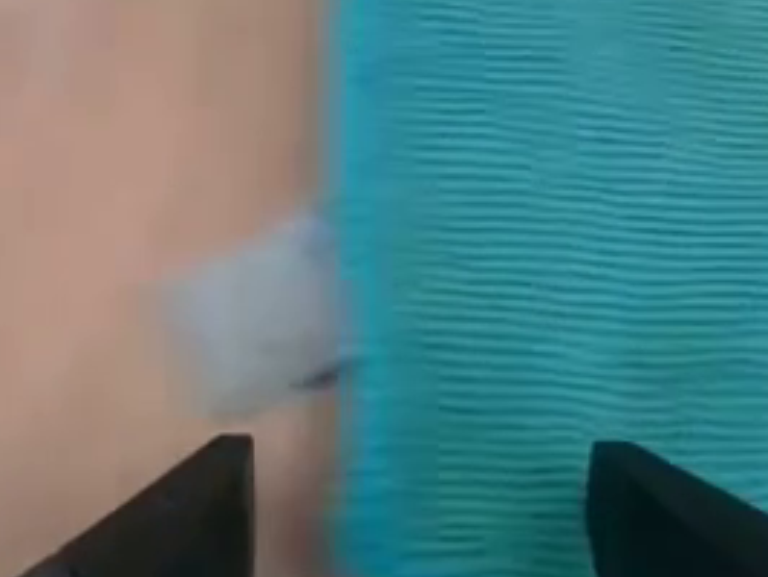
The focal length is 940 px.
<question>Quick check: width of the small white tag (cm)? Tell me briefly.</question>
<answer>Approximately 2.3cm.</answer>
